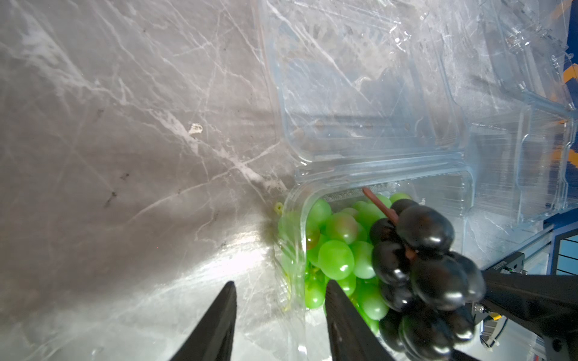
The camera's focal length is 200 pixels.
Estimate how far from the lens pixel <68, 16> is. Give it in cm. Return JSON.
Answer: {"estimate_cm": 9.2}
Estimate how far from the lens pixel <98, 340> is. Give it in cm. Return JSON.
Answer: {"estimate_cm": 10.9}
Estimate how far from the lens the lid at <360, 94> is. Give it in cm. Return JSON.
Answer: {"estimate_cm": 17.4}
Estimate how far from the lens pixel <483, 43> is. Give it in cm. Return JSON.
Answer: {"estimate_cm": 25.8}
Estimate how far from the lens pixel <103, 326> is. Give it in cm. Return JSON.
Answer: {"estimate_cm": 10.9}
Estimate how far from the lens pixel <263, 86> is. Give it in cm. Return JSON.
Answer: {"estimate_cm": 13.6}
